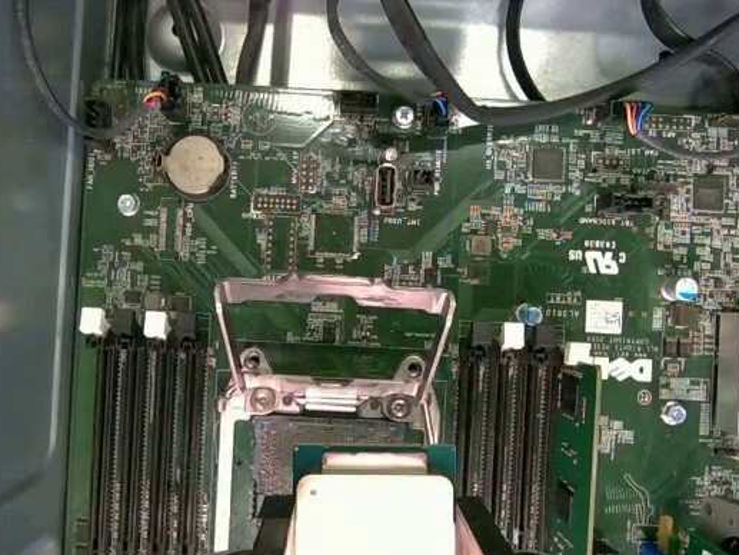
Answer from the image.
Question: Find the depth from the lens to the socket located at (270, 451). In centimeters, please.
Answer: approximately 19.2 centimeters

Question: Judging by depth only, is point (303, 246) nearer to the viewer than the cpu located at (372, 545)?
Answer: no

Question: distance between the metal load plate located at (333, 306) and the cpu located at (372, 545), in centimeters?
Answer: approximately 7.9 centimeters

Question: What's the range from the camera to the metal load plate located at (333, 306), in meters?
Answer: approximately 0.197 meters

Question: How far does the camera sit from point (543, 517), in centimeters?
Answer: approximately 19.6 centimeters

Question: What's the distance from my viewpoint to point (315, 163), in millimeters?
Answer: approximately 198 millimeters

